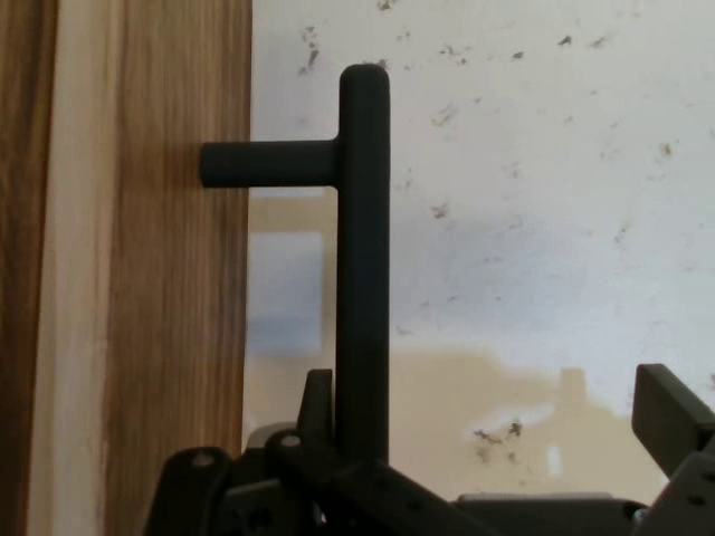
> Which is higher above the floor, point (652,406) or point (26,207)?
Point (26,207)
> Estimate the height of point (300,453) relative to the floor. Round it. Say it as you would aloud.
Five inches
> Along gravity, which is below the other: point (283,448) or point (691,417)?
Point (691,417)
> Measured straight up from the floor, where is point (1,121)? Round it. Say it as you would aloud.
Five inches
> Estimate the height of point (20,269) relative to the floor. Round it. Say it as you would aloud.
Five inches
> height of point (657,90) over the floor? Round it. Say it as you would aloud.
Zero inches
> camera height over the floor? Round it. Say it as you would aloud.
Ten inches
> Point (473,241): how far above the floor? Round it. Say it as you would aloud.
Zero inches
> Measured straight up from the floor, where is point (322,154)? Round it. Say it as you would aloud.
Three inches
